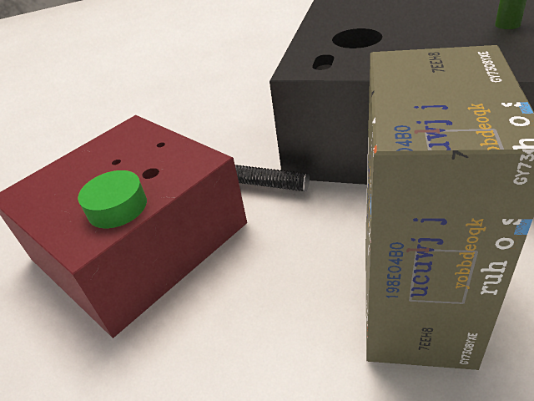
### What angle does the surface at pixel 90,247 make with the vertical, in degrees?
90°

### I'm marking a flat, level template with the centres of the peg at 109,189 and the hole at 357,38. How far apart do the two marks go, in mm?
173 mm

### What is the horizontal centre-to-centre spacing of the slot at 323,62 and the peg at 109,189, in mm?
137 mm

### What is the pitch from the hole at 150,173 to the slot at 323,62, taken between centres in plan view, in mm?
114 mm

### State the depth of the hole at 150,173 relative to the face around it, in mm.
5 mm

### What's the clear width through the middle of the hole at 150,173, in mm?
9 mm

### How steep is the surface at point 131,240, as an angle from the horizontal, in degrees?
90°

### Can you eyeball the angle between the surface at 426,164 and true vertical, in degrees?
0°

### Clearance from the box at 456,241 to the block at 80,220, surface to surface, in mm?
70 mm

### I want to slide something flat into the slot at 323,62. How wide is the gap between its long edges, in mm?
11 mm

